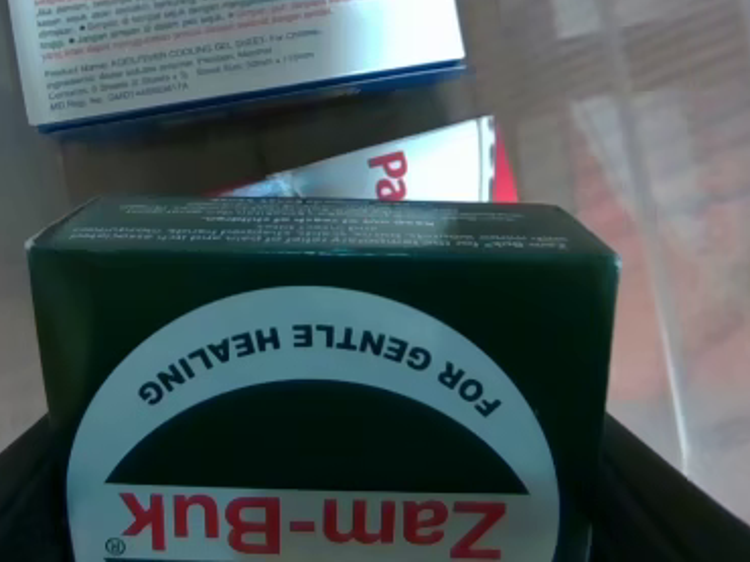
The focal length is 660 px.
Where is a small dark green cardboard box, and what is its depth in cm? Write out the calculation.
Location: (327, 358)
Endpoints: (45, 378), (605, 378)
Apparent span = 605 - 45 = 560 px
Real span ~ 6.0 cm
Depth = focal length * real span / apparent span = 660 * 6.0 / 560 = 7.1 cm
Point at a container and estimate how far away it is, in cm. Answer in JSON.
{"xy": [637, 84], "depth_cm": 18.5}
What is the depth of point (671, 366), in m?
0.186
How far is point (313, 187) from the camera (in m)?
0.148
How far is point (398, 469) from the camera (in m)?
0.071
